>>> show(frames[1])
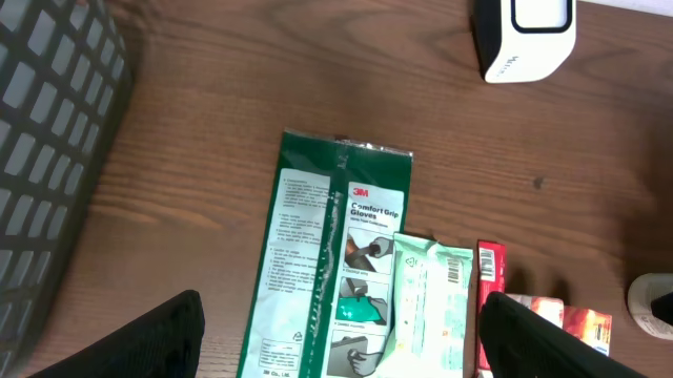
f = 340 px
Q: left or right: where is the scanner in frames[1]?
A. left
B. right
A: B. right
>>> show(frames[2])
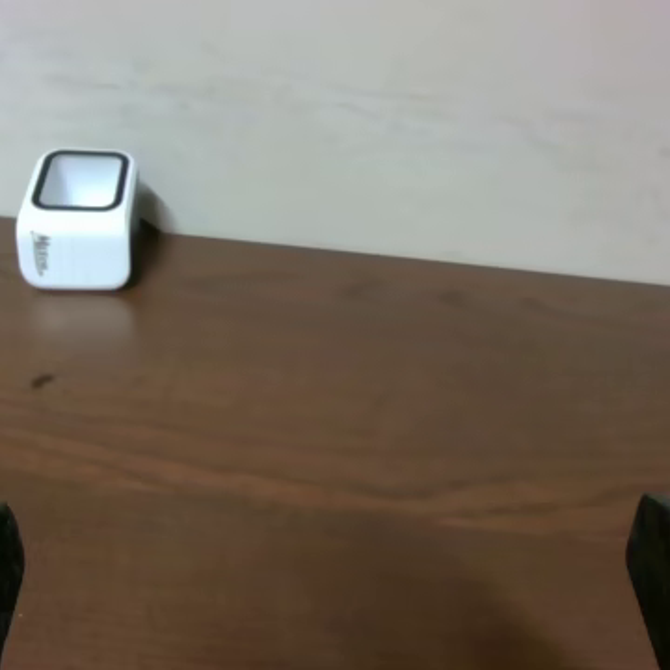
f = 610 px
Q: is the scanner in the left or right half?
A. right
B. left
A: B. left
